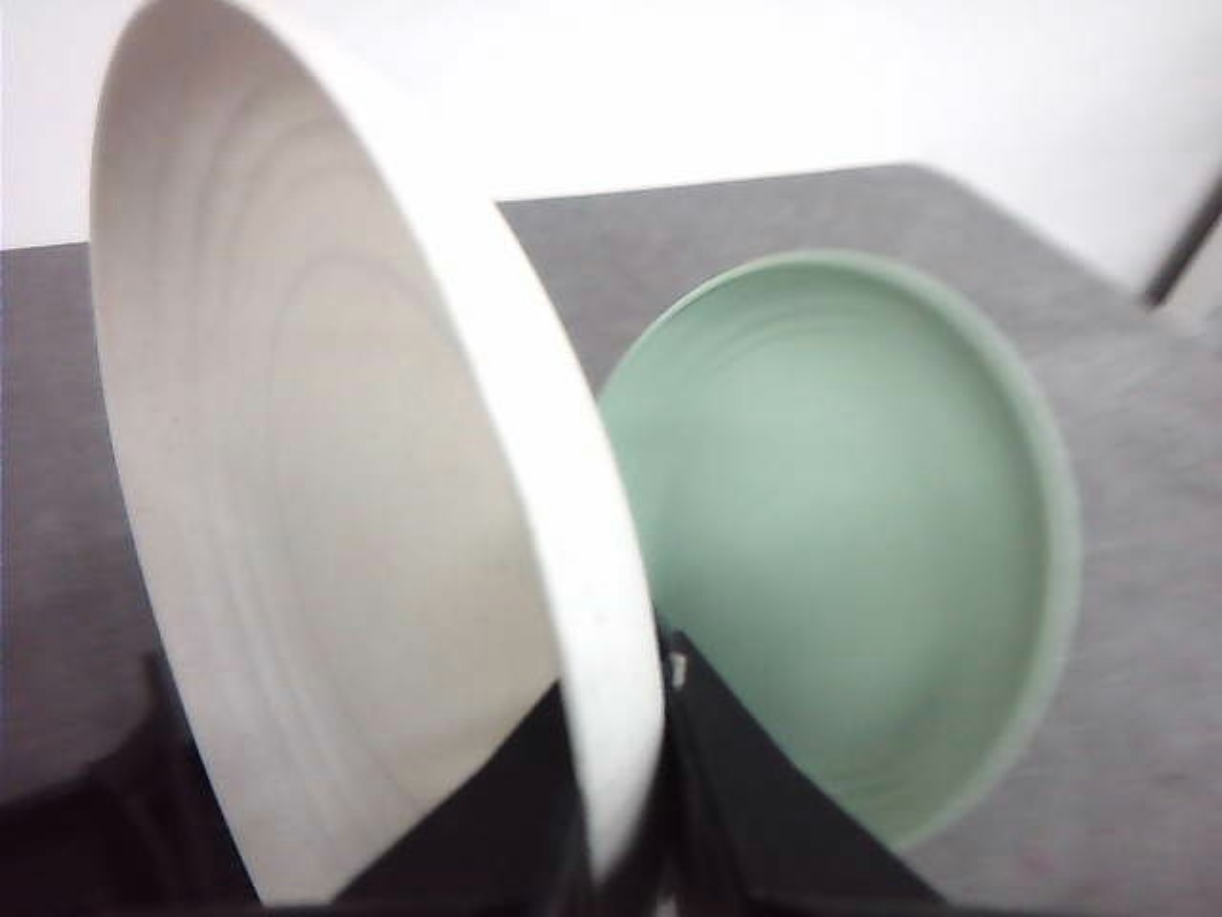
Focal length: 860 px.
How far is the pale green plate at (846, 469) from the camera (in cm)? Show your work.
Actual size ≈ 19.0 cm
Edges: (677, 306), (1041, 708)
Apparent size = √((1041 − 677)² + (708 − 306)²) = 542 px
Distance from the camera = focal length × actual size ÷ apparent size = 860 × 19.0 ÷ 542 = 30.1 cm
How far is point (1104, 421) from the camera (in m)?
0.60
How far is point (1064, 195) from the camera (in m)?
1.00
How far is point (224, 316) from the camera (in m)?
0.20
